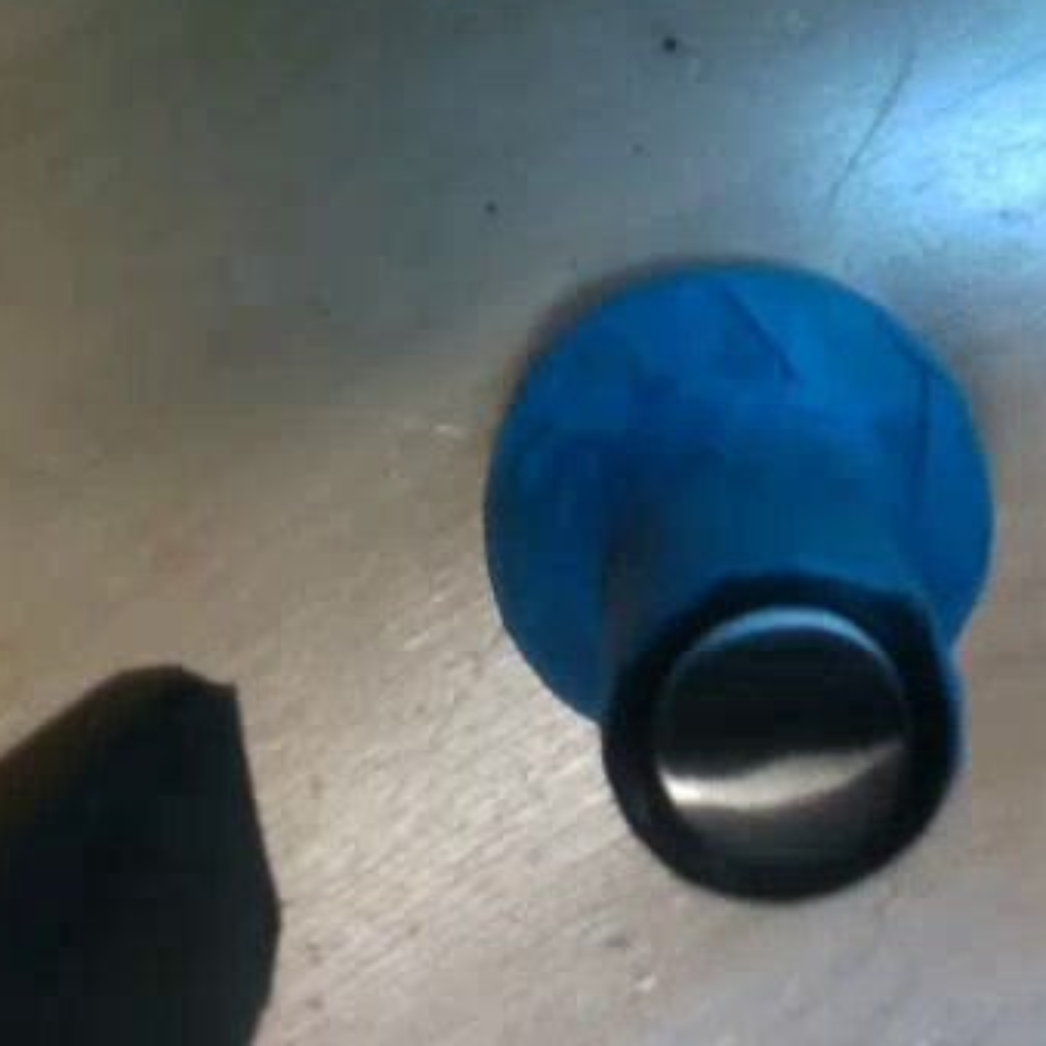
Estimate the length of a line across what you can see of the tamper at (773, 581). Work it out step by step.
True size ≈ 5.0 cm
Opposite edges: (487, 538), (972, 611)
Size in the image = sqrt((972 - 487)^2 + (611 - 538)^2) = 490 px
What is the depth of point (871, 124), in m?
0.19
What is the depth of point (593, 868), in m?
0.20
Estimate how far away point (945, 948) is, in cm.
20.1
